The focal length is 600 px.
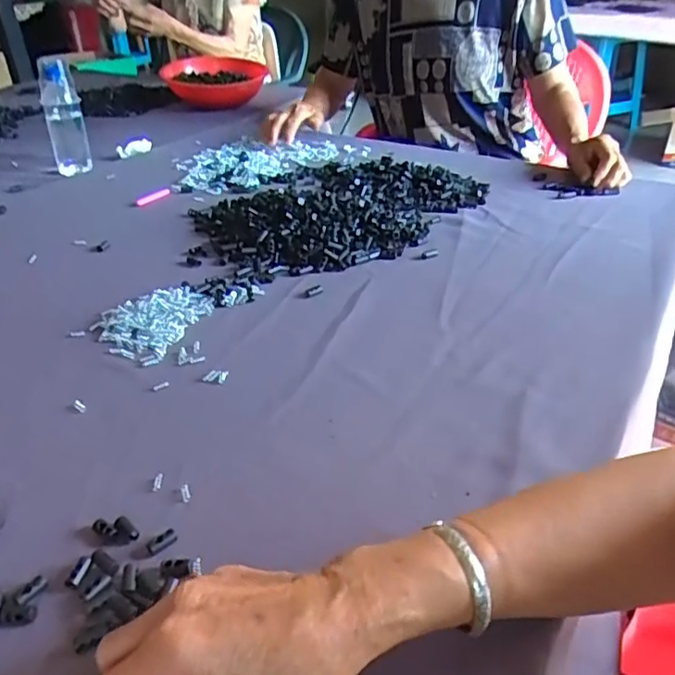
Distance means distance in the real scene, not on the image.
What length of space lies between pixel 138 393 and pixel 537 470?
0.33m

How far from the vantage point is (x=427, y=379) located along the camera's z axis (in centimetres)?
53.1

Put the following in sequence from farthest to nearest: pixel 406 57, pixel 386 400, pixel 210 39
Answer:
pixel 210 39 → pixel 406 57 → pixel 386 400

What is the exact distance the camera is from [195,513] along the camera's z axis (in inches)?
16.30

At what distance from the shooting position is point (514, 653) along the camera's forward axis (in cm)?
30.9

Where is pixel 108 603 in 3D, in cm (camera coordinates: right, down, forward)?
(-13.3, 15.4, 35.0)

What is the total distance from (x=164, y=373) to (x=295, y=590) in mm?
305

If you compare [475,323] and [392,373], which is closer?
[392,373]

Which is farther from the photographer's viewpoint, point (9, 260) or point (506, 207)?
point (506, 207)

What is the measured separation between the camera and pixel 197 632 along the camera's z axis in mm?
258

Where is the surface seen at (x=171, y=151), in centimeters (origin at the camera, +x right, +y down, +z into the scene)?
(-29.9, -33.6, 108.8)

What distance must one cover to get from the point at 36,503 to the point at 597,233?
706 mm

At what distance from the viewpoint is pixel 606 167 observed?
0.87 m

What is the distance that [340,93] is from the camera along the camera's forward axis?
4.181ft

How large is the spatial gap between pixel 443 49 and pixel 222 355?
75.0 cm

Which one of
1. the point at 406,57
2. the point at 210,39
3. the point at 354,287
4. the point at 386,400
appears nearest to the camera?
the point at 386,400

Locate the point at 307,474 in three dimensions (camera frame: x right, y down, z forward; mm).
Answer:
(-22, 101, 443)

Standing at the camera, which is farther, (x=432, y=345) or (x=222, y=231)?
(x=222, y=231)

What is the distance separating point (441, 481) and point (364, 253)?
14.05 inches

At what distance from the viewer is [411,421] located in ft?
1.58

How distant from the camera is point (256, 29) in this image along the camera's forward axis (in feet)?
5.39

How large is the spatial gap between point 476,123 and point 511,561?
98.3cm

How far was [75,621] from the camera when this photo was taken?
0.34 metres
